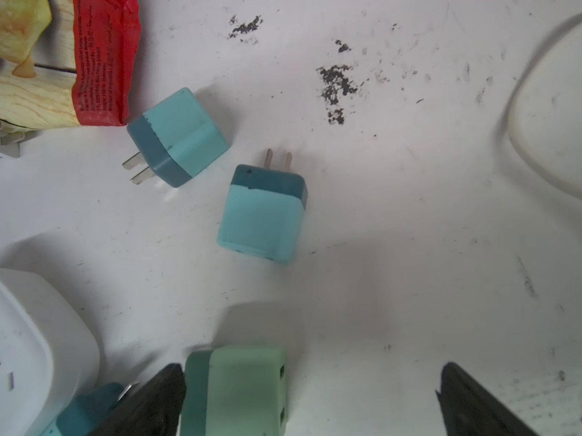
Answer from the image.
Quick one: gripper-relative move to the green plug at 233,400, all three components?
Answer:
3.5 centimeters left, 3.2 centimeters down and 1.1 centimeters forward.
